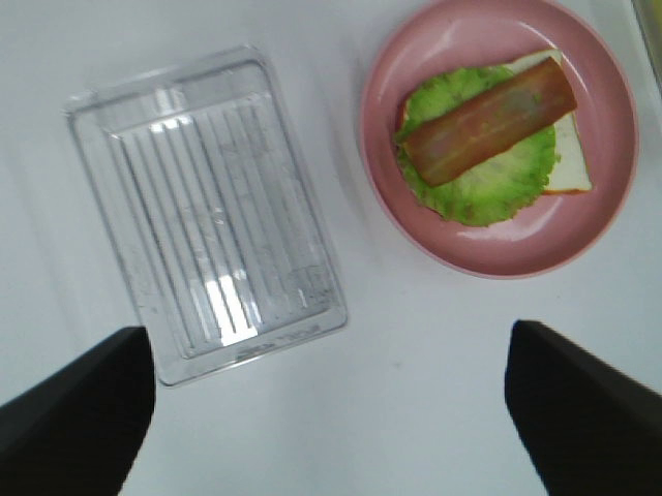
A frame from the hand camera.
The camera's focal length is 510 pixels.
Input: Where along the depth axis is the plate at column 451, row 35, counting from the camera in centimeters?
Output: 39.0cm
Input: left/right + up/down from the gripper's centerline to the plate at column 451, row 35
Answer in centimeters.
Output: right by 9.7cm and up by 6.9cm
